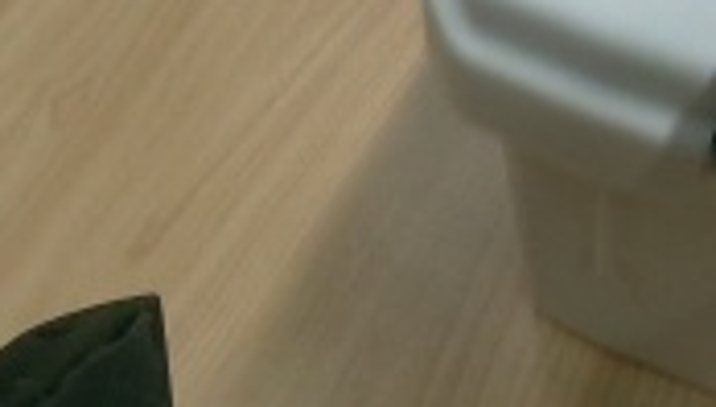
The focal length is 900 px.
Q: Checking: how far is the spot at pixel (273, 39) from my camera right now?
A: About 13.0 in
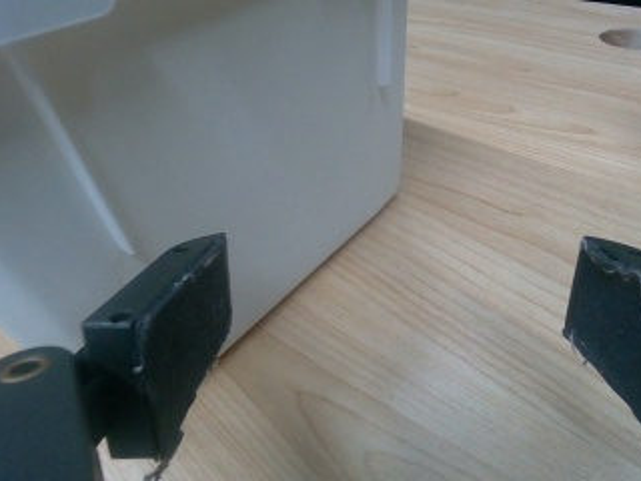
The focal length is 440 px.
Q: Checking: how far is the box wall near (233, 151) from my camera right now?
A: About 4.9 in
